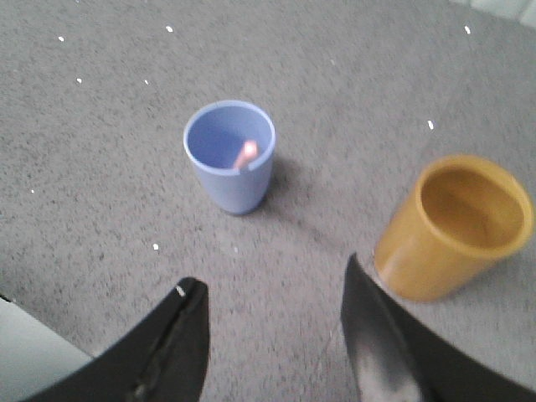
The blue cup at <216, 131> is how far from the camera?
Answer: ~38.5cm
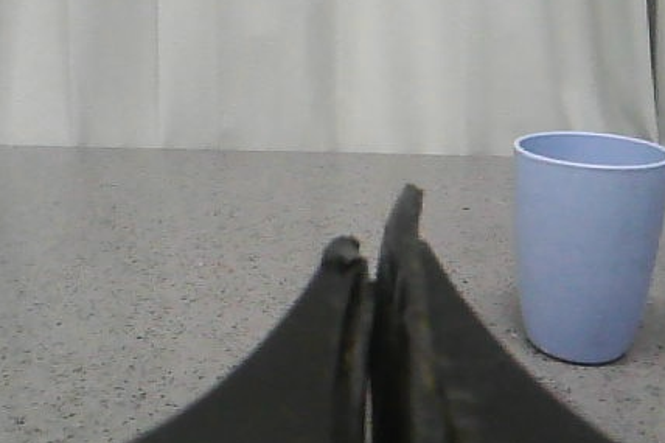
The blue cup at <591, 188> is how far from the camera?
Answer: ~35.4cm
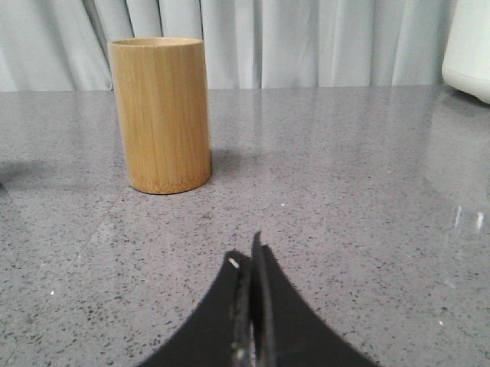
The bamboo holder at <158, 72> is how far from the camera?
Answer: ~30.0cm
